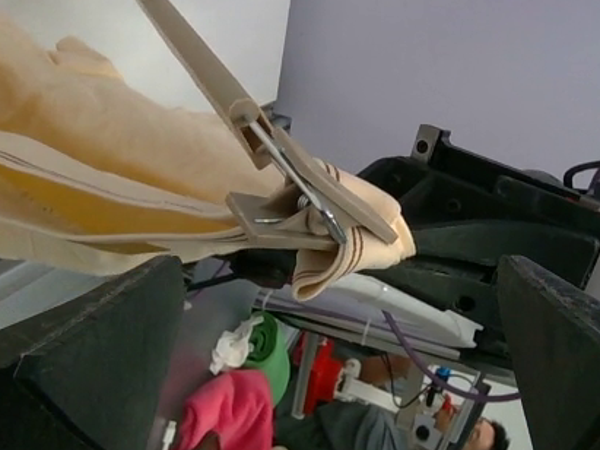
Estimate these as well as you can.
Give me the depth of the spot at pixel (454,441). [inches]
31 inches, roughly.
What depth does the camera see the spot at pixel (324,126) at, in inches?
The camera is 32 inches from the spot at pixel (324,126).
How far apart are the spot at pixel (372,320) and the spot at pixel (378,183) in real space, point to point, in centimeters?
My estimate is 64 centimeters.
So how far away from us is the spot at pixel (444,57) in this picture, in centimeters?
Estimated at 73 centimeters.
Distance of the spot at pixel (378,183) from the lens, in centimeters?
I'd estimate 25 centimeters.
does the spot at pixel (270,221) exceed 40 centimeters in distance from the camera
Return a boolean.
False
